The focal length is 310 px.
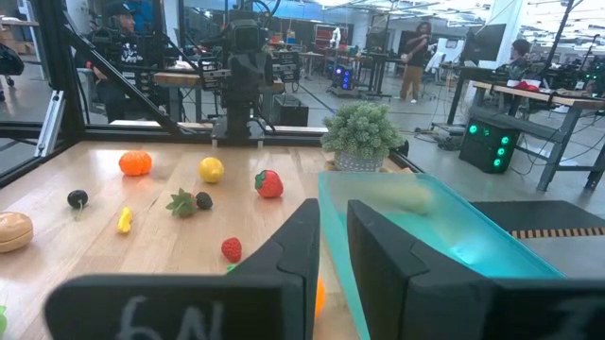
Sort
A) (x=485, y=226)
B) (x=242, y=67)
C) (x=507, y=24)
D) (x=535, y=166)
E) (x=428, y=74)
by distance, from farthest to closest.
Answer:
1. (x=428, y=74)
2. (x=507, y=24)
3. (x=535, y=166)
4. (x=242, y=67)
5. (x=485, y=226)

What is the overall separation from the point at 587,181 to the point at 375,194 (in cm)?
407.4

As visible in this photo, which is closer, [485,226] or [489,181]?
[485,226]

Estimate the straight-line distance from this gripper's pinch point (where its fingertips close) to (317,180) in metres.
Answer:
0.481

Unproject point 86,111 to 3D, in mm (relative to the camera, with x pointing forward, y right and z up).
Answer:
(680, -483, 127)

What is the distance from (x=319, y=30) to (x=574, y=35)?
126.83 inches

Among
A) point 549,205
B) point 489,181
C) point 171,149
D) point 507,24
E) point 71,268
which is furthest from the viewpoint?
point 507,24

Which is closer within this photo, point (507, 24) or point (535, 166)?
point (535, 166)

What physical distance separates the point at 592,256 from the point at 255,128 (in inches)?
99.65

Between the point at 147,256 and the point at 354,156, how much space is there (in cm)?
35.7

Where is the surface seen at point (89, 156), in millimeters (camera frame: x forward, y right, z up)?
(605, -424, 24)

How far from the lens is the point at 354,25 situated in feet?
15.613

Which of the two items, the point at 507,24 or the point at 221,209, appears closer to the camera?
the point at 221,209

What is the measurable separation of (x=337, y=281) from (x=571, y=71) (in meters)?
4.344

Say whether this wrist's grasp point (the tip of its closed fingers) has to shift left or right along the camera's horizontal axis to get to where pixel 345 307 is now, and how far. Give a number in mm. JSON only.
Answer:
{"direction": "right", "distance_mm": 33}

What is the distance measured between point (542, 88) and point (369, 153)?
12.444 ft

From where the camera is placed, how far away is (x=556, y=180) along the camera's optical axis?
3.320 metres

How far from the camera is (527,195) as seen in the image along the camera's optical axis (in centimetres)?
290.6

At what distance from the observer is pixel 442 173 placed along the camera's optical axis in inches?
127.96

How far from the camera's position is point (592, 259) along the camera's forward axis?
201.1 centimetres

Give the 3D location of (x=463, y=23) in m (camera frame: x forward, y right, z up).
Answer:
(4.565, 2.436, 2.191)

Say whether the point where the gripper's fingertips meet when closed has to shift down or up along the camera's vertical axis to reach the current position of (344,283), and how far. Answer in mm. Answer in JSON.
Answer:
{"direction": "down", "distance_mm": 108}

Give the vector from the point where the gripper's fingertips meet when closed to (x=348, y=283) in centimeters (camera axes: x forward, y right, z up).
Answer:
(21.9, 3.9, -10.6)

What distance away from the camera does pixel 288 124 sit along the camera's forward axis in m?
2.777

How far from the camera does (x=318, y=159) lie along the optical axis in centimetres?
70.3

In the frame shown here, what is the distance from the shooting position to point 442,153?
3.876 meters

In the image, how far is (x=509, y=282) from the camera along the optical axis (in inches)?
1.46
